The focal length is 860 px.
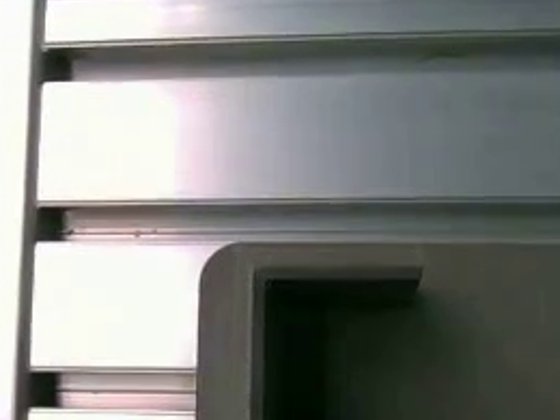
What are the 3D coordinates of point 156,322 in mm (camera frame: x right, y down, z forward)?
(-29, 26, 196)

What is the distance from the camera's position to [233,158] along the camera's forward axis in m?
0.200

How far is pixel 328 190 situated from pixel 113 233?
5.2cm

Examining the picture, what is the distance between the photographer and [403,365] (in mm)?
185

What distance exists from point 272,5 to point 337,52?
0.019m

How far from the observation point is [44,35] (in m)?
0.213

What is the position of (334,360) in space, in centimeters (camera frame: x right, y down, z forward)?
(1.2, 3.3, 18.5)

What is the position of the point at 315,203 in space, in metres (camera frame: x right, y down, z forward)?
(0.008, -0.001, 0.197)

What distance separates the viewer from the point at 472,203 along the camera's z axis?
0.194 m

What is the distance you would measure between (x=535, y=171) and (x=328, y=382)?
67 millimetres

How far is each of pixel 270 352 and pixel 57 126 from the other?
3.02 inches

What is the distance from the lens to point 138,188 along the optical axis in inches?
7.89

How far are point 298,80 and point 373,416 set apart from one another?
79mm

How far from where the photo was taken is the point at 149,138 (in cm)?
20.3

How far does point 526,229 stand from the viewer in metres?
0.193

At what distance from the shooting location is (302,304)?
0.606 feet

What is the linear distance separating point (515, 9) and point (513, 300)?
68mm

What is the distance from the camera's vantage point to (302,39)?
0.207m
